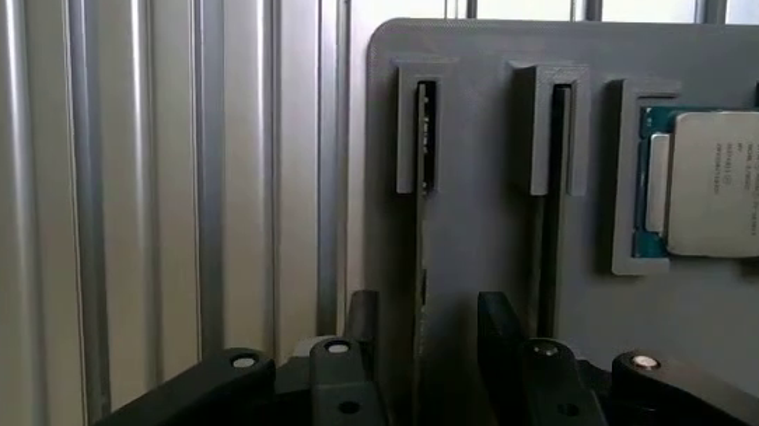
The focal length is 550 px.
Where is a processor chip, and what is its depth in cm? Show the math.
Location: (734, 160)
Edge pixels: (728, 257), (739, 112)
Span in the image = sqrt((739 - 728)^2 + (257 - 112)^2) = 145 px
True span: about 4.2 cm
Distance from the camera = focal length * true span / span in the image = 550 * 4.2 / 145 = 15.9 cm
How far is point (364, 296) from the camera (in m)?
0.148
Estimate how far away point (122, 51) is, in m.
0.177
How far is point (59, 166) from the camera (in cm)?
18.0
